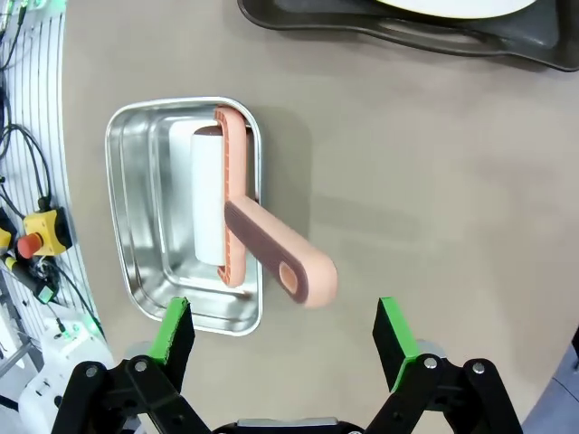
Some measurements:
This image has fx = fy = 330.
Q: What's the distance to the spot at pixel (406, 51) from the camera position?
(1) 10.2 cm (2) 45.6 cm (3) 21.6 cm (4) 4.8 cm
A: (3)
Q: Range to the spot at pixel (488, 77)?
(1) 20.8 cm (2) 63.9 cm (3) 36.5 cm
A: (1)
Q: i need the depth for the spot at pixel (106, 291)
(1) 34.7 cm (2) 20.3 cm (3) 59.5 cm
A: (1)
